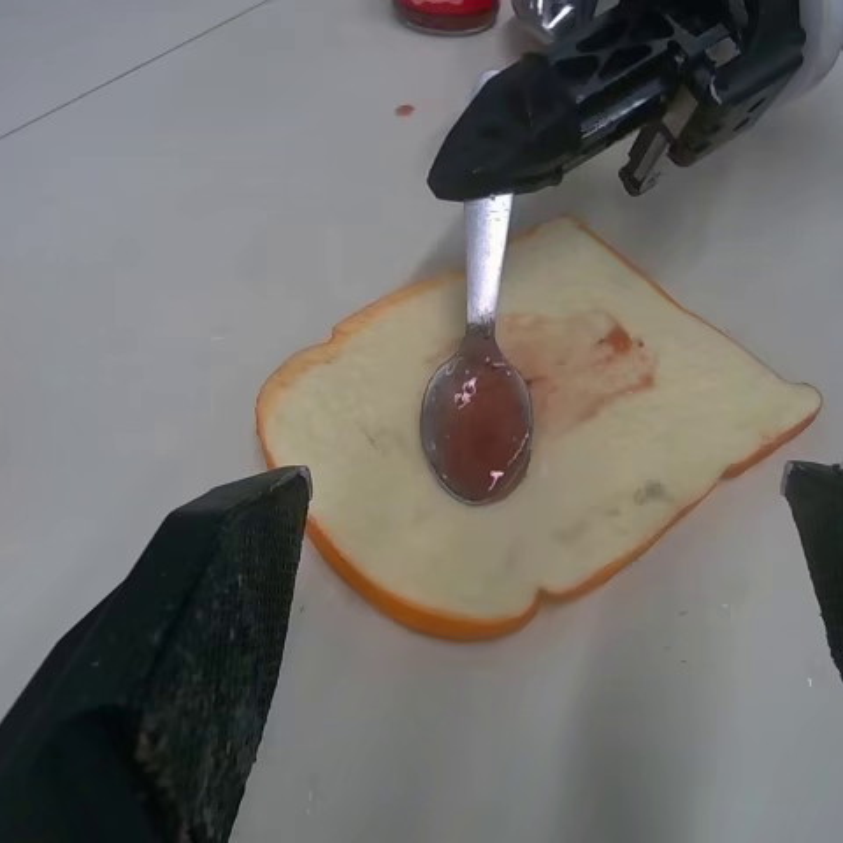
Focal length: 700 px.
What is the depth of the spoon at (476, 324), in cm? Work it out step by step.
True span ~ 8.3 cm
Edges: (476, 201), (476, 504)
Apparent span = 504 - 201 = 303 px
Depth = focal length * true span / apparent span = 700 * 8.3 / 303 = 19.2 cm
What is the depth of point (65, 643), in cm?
6.3
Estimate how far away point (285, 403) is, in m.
0.189
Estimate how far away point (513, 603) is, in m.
0.159
